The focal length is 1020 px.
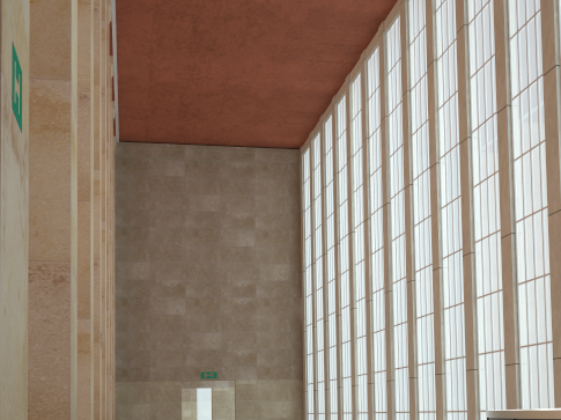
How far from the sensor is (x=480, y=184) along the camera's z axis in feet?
98.4

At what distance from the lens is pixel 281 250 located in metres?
60.5

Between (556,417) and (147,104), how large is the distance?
45890mm

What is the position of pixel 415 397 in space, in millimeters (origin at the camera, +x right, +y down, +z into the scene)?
(4788, 6643, 35763)

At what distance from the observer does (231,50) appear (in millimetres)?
45518

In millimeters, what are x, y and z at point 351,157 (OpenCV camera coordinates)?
(3261, -2369, 47485)

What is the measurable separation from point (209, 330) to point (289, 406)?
6.36m

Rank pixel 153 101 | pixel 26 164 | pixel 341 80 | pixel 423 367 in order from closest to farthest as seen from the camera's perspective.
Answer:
pixel 26 164 < pixel 423 367 < pixel 341 80 < pixel 153 101

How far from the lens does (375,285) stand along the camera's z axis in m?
42.8

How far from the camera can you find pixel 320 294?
5487cm

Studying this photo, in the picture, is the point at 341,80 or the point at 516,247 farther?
the point at 341,80

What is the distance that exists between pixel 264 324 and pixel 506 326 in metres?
33.4

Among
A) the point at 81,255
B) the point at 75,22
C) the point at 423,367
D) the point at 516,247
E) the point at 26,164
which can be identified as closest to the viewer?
the point at 26,164

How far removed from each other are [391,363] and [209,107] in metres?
19.8

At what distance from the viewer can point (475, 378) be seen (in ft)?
96.8

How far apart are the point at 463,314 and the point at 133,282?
31.0 metres

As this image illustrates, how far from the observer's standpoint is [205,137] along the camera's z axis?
59.3 meters

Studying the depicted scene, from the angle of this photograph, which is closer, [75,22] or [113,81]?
[75,22]

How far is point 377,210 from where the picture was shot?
42.6m

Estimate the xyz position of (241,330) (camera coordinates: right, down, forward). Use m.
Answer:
(-2.26, 6.94, 59.30)

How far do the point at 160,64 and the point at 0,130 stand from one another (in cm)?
4269

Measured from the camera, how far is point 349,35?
4356cm

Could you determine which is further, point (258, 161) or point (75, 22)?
point (258, 161)
